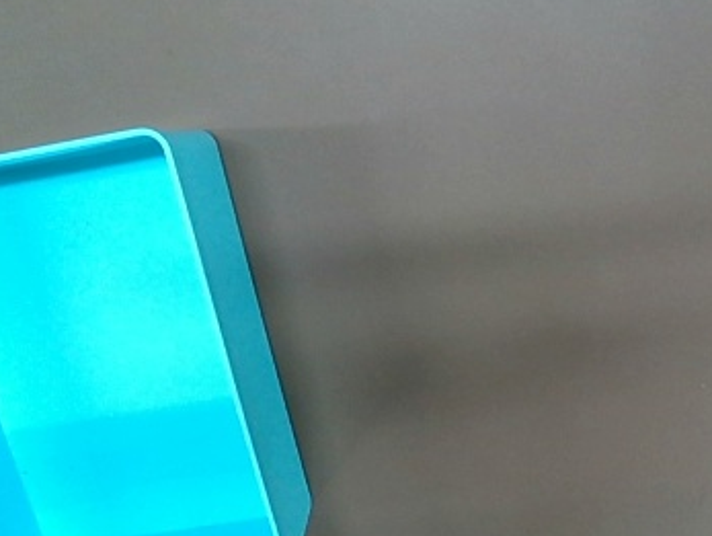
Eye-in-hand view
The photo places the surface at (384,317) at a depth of 580 mm.
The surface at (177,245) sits 583 mm from the camera.
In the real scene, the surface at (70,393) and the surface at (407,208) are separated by 292 mm, point to point.
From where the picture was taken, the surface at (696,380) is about 555 mm away.
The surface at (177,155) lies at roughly 489 mm from the camera.
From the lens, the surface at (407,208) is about 553 mm away.
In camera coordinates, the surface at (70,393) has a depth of 632 mm.
